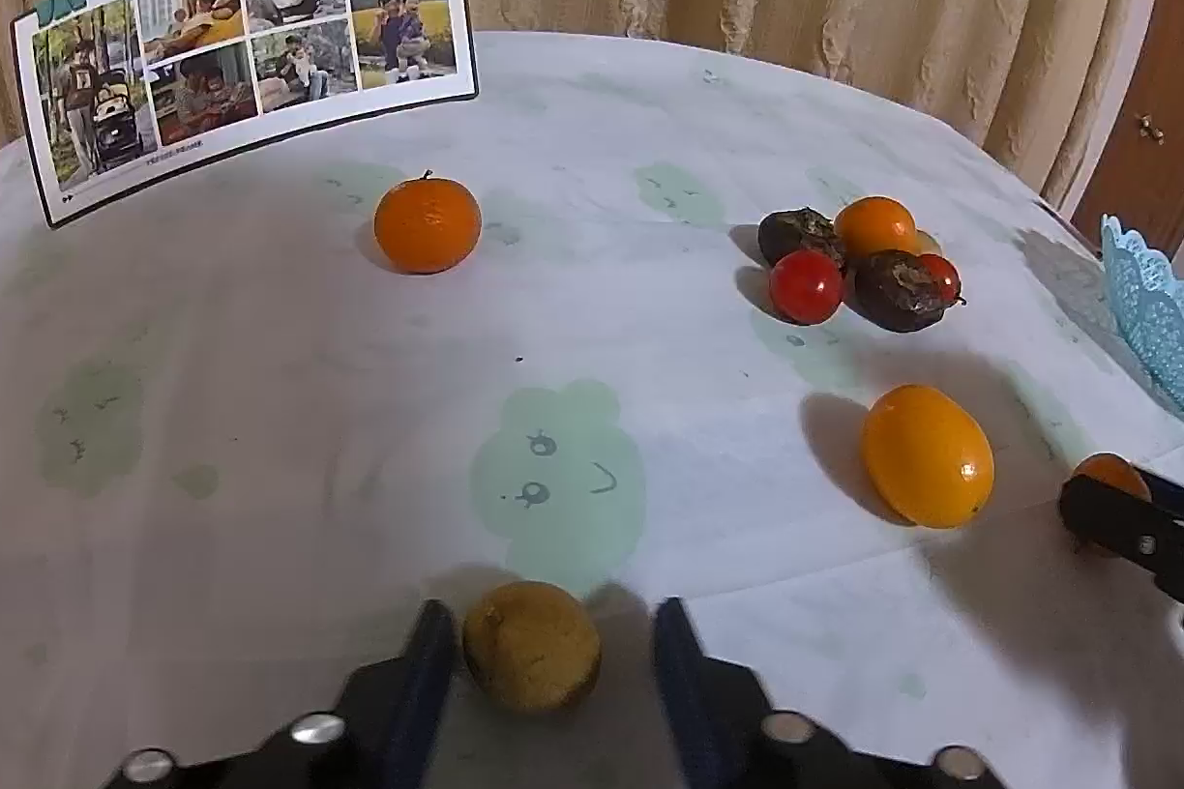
Using screen coordinates where y increases downward, is the dy needed to move a cursor from the dull yellow fruit near column 529, row 643 to the smooth orange near column 427, row 219 negative or positive?
a) positive
b) negative

b)

Picture a shutter sliding down over the image from the top. Which gets covered first: the smooth orange near column 427, row 219 or the dull yellow fruit near column 529, row 643?
a) the dull yellow fruit
b) the smooth orange

b)

